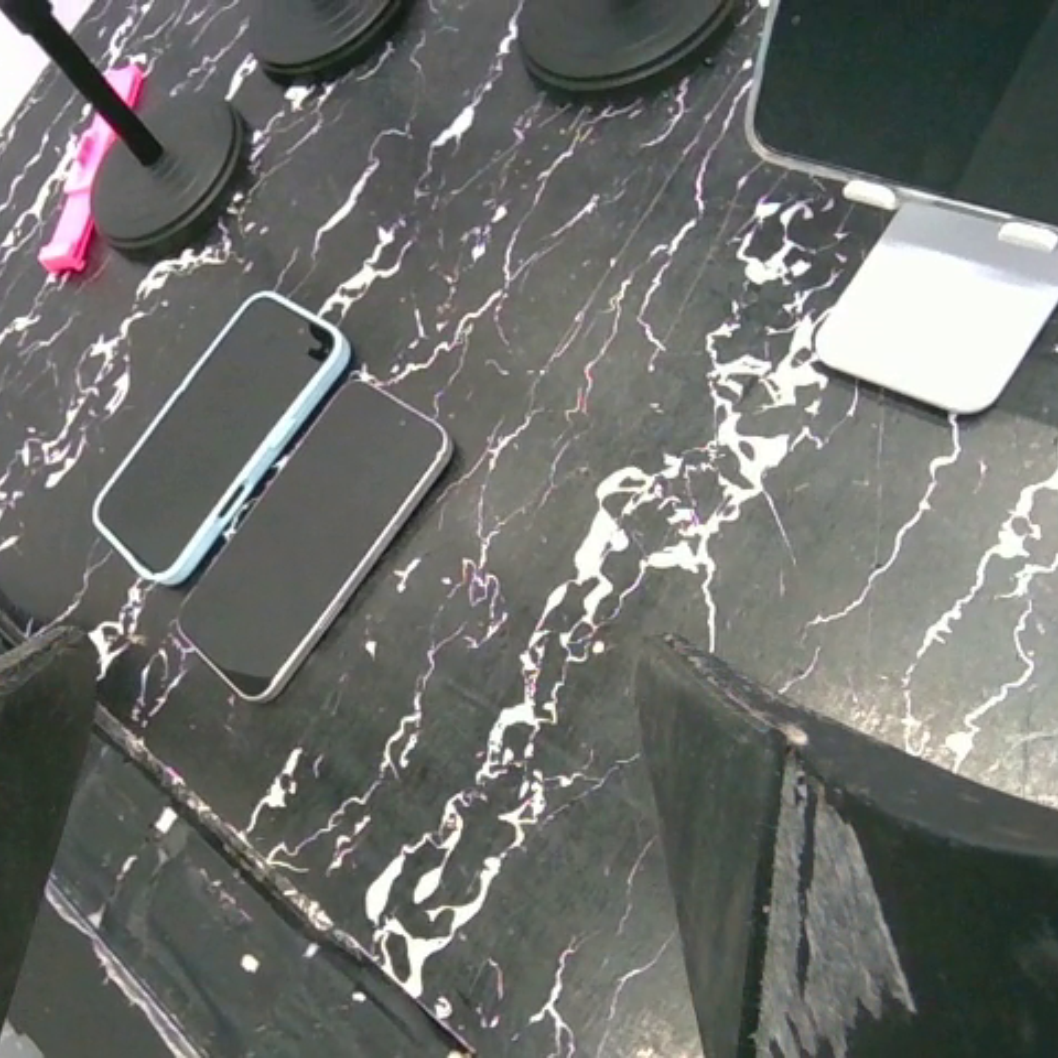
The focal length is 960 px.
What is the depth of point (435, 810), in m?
0.37
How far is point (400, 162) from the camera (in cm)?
50.4
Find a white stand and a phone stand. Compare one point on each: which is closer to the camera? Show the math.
White stand: pixel (942, 309), depth ~ 34.6 cm
Phone stand: pixel (605, 49), depth ~ 45.1 cm
Compare the depths: 34.6 < 45.1
Closer to the camera: white stand
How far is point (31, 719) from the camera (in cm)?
12.4
